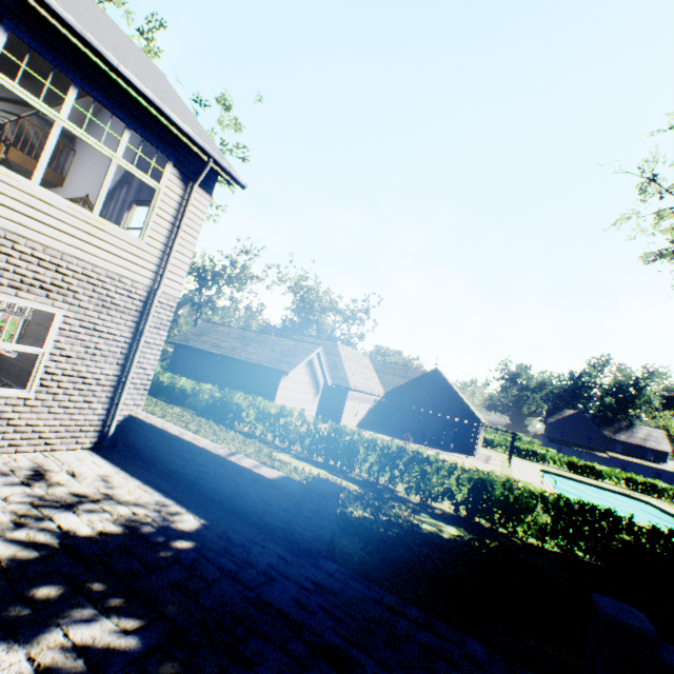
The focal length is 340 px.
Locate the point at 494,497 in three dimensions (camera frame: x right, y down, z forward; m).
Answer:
(5.32, 5.42, 11.38)

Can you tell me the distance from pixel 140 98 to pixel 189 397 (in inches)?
597

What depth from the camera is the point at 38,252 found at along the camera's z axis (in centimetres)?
561

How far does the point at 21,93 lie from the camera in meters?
5.16

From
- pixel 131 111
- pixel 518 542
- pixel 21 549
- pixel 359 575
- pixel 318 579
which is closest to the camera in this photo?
pixel 21 549

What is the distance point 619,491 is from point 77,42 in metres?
50.3

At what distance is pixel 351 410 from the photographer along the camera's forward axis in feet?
99.5

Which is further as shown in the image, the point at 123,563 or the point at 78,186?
the point at 78,186

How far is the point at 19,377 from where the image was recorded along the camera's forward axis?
10023 mm

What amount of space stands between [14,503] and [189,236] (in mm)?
5837

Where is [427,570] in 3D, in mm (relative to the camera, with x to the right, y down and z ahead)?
(1635, 4237, 6121)

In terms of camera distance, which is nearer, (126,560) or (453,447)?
(126,560)

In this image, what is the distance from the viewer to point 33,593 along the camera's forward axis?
3064 mm

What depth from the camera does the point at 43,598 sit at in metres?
3.04

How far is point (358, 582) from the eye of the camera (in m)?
4.57

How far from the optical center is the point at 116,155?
6363 mm

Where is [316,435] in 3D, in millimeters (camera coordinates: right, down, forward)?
(-909, 4358, 14914)

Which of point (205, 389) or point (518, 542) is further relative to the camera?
point (205, 389)

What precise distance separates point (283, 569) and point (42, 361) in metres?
5.35

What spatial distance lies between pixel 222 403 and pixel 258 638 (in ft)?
50.3

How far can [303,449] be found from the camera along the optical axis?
14906 millimetres

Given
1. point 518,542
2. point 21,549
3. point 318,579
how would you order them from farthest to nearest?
point 518,542
point 318,579
point 21,549

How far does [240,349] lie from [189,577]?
2008cm
